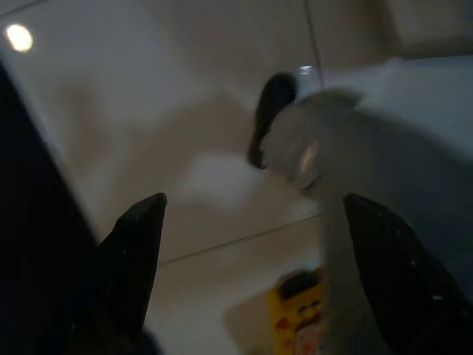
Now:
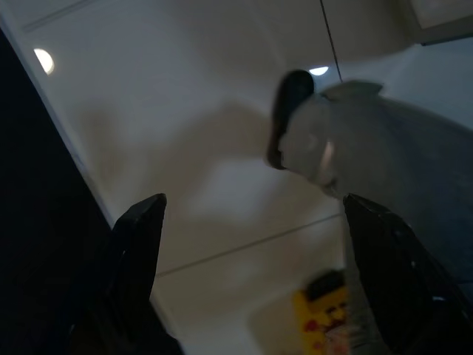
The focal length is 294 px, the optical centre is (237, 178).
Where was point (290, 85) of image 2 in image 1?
[274, 88]
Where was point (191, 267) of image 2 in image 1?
[166, 263]
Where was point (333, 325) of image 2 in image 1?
[303, 323]
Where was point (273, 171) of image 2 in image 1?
[252, 170]
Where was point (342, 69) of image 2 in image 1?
[325, 75]
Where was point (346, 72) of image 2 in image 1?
[329, 79]
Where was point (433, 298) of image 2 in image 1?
on the gripper
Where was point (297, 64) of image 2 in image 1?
[282, 67]
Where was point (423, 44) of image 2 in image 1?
[403, 58]
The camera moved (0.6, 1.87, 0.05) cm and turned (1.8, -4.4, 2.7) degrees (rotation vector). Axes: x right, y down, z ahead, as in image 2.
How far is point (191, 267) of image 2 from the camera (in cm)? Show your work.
Match in image 1: (166, 263)
Lens distortion: small
Without the rotation = (166, 263) rotated by (-1.8, 4.4, -2.7) degrees = (193, 274)
Shift in y = 274 - 267 = 7 px, too small to triangulate
Depth by eye: about 70.3 cm
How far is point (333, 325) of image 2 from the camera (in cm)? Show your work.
Match in image 1: (303, 323)
Lens distortion: small
Without the rotation = (303, 323) rotated by (-1.8, 4.4, -2.7) degrees = (336, 334)
Shift in y = 334 - 325 = 9 px, too small to triangulate
Depth by eye: about 58.7 cm
